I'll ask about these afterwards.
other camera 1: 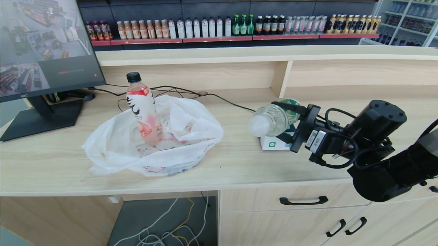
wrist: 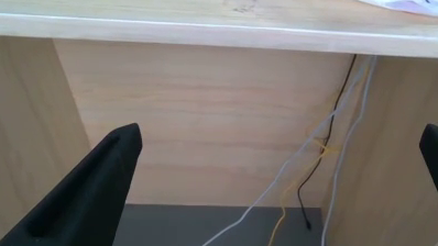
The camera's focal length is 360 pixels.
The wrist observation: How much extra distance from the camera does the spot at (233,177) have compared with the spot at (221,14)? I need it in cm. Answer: 82.5
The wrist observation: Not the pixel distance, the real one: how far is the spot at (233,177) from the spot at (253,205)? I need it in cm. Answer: 15.2
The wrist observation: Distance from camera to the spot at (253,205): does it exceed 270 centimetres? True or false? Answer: False
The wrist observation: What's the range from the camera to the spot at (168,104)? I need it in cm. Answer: 95.8
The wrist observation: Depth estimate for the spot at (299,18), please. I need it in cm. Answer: 30.8
